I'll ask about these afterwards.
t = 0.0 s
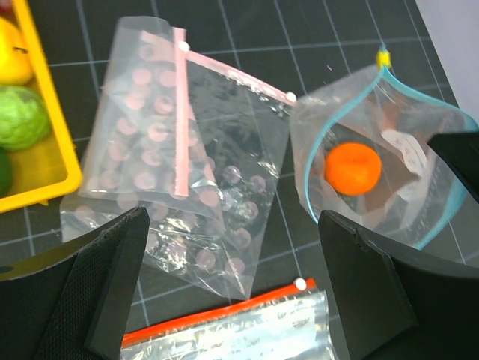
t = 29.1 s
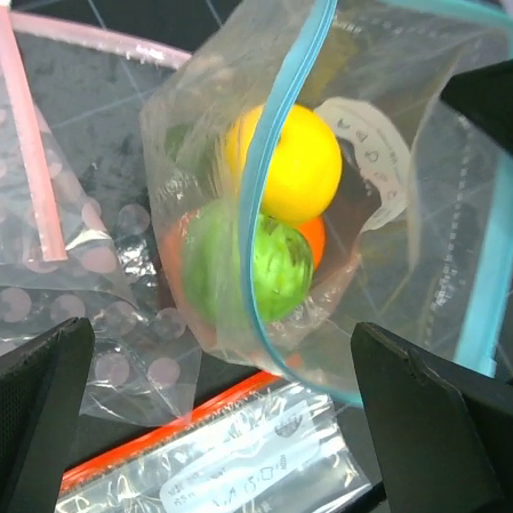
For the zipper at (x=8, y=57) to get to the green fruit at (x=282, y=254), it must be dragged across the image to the right.
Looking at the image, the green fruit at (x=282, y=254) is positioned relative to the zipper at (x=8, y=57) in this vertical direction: down.
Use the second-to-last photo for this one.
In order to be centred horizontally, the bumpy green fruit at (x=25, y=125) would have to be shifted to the right.
